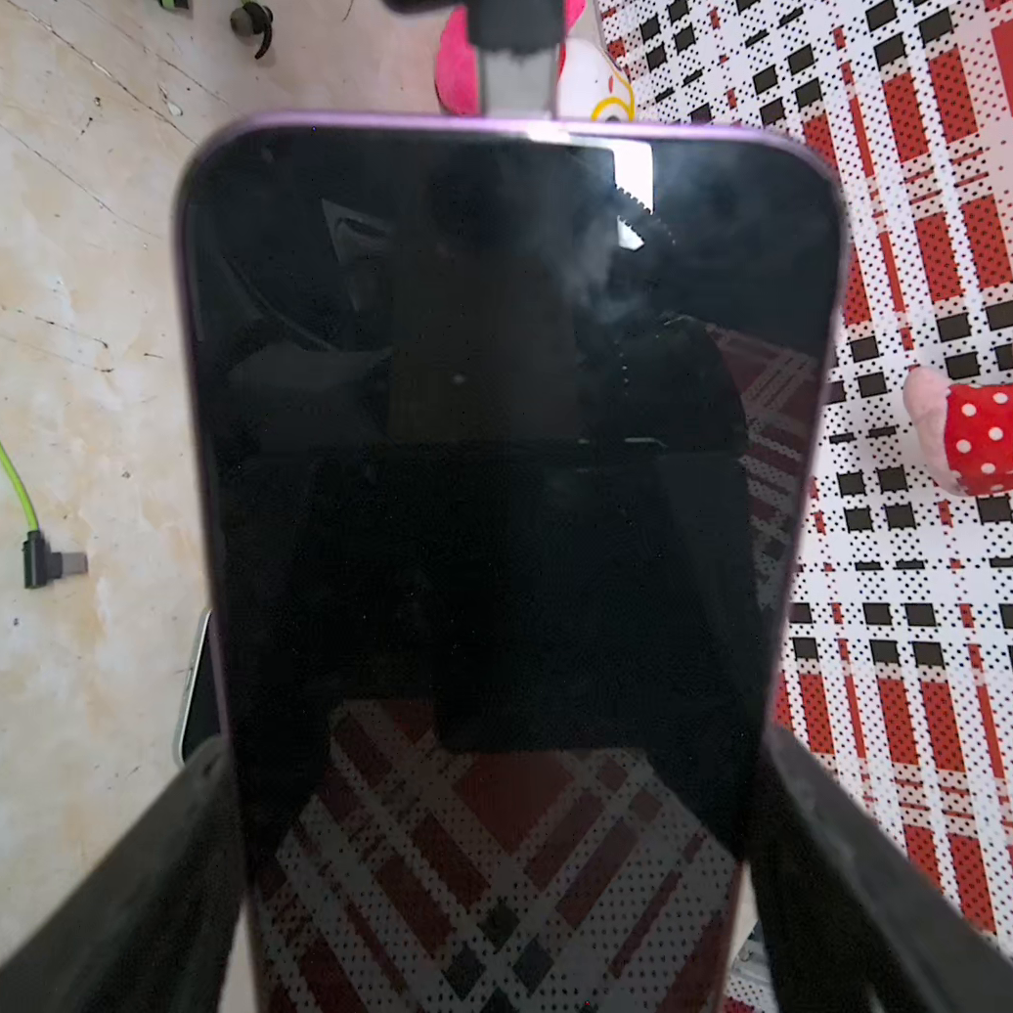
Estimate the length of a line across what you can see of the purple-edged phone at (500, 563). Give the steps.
Actual size ≈ 7.3 cm
Edge pixels: (205, 563), (793, 563)
Size in pixels = 793 - 205 = 588 px
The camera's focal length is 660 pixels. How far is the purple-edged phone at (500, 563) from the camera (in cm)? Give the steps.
Depth = focal length * actual size / size in pixels = 660 * 7.3 / 588 = 8.2 cm
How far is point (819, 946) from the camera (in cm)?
7.4
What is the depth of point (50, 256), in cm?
28.1
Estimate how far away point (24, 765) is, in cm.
24.5
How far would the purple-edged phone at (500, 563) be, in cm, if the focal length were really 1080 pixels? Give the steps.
Depth = focal length * actual size / size in pixels = 1080 * 7.3 / 588 = 13.4 cm
